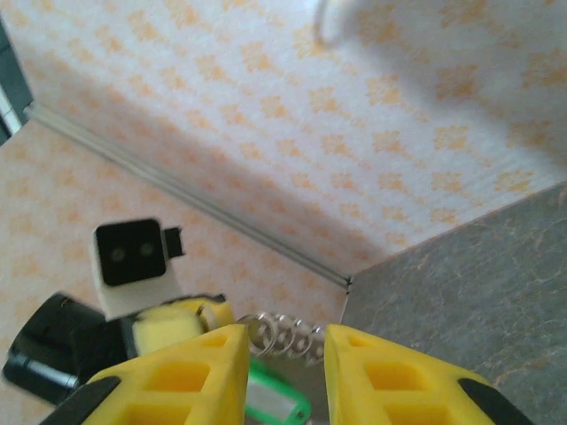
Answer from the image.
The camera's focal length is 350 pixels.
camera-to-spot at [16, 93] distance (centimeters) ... 235.4
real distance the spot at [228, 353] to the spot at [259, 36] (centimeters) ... 50.1
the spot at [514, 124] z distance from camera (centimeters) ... 45.4
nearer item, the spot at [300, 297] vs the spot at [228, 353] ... spot at [228, 353]
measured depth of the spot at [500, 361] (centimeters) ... 43.5
